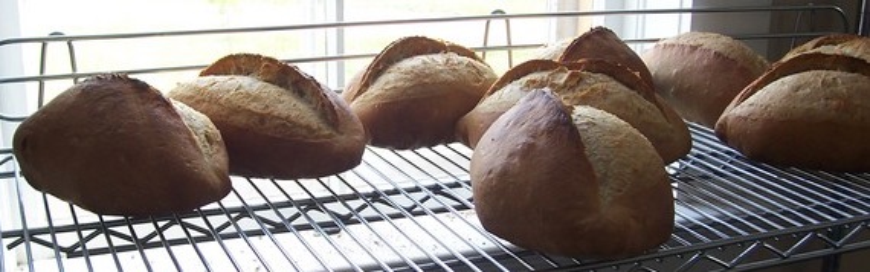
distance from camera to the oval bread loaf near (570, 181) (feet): 4.1
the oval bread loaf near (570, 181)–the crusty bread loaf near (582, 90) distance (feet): 0.8
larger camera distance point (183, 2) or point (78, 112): point (183, 2)
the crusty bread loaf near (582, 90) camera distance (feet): 4.9
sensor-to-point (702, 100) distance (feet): 5.3
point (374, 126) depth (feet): 5.0
